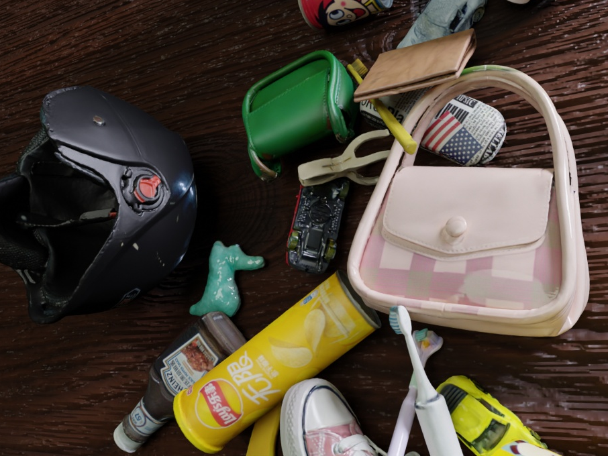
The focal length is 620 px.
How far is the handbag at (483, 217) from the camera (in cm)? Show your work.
Opposite edges: (476, 65), (476, 332)
Real size across the view ≈ 23.6 cm
Size in pixels = 332 - 65 = 267 px
Distance from the camera = focal length · real size / size in pixels = 620 · 23.6 / 267 = 54.8 cm
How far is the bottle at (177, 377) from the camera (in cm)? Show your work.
Opposite edges: (231, 320), (114, 441)
Real size across the view ≈ 19.0 cm
Size in pixels = √((231 - 114)² + (441 - 320)²) = 168 px
Distance from the camera = focal length · real size / size in pixels = 620 · 19.0 / 168 = 70.1 cm
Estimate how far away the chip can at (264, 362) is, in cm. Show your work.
Opposite edges: (183, 434), (359, 298)
Real size across the view ≈ 22.0 cm
Size in pixels = √((359 - 183)² + (434 - 298)²) = 222 px
Distance from the camera = focal length · real size / size in pixels = 620 · 22.0 / 222 = 61.4 cm
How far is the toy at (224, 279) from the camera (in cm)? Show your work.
Opposite edges: (220, 241), (193, 315)
Real size across the view ≈ 9.1 cm
Size in pixels = √((220 - 193)² + (315 - 241)²) = 79 px
Distance from the camera = focal length · real size / size in pixels = 620 · 9.1 / 79 = 71.4 cm
